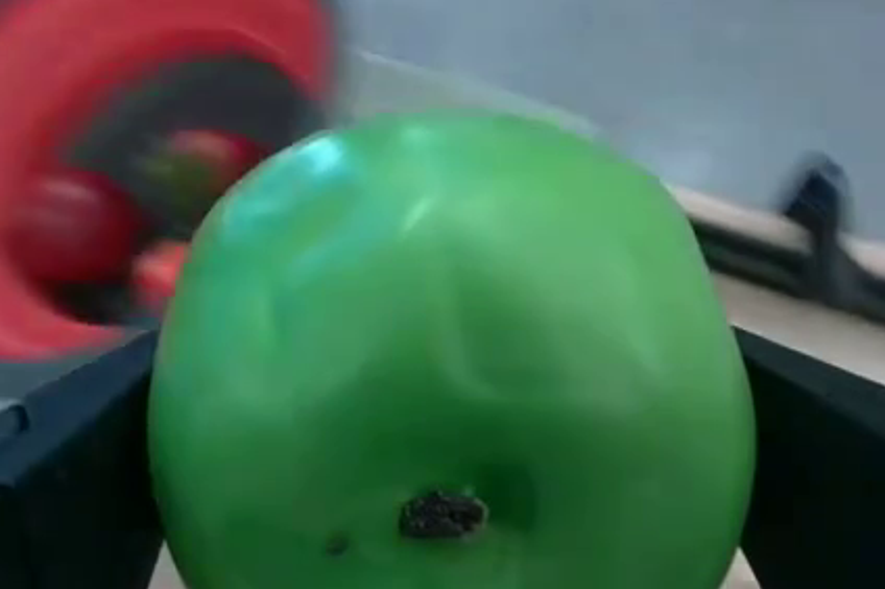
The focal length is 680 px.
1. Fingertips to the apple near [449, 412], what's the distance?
about 4.1cm
